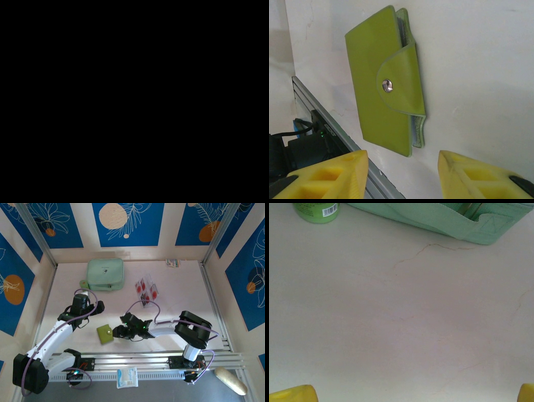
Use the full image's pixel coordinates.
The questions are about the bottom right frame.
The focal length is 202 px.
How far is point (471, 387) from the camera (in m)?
0.24
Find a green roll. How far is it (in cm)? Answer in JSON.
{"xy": [314, 207], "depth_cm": 20.4}
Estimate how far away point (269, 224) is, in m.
0.21
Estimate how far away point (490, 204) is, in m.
0.22
